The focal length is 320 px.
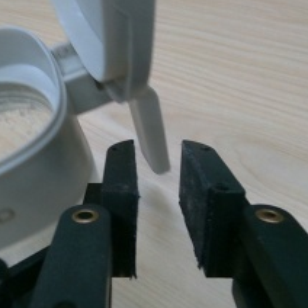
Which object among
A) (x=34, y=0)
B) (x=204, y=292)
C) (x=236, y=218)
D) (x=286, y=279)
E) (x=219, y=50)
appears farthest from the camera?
(x=34, y=0)

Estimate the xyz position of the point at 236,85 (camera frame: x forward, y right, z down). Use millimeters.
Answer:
(242, 61, -52)

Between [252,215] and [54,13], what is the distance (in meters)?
0.325

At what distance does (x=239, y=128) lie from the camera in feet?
0.710

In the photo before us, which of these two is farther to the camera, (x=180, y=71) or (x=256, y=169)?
(x=180, y=71)

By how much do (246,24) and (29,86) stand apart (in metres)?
0.232

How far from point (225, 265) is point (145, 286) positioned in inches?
3.54

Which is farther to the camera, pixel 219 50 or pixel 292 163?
pixel 219 50

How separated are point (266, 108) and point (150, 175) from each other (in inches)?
3.82

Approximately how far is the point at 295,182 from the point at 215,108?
73 millimetres

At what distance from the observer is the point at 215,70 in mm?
253

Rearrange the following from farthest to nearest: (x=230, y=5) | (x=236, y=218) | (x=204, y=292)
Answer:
(x=230, y=5), (x=204, y=292), (x=236, y=218)

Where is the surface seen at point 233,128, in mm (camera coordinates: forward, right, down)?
(217, 53, -17)

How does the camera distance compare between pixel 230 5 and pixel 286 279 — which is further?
pixel 230 5

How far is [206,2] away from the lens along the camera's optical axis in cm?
31.7

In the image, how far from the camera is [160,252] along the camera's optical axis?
168 millimetres

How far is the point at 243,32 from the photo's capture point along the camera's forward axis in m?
0.282

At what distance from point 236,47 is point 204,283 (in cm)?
19.5

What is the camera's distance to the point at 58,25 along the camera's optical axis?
12.15 inches

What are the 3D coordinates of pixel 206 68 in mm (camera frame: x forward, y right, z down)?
(255, 42, -68)

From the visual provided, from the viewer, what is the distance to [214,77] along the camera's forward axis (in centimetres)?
24.9

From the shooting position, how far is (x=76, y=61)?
0.104 m

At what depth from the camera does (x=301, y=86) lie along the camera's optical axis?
0.779 feet
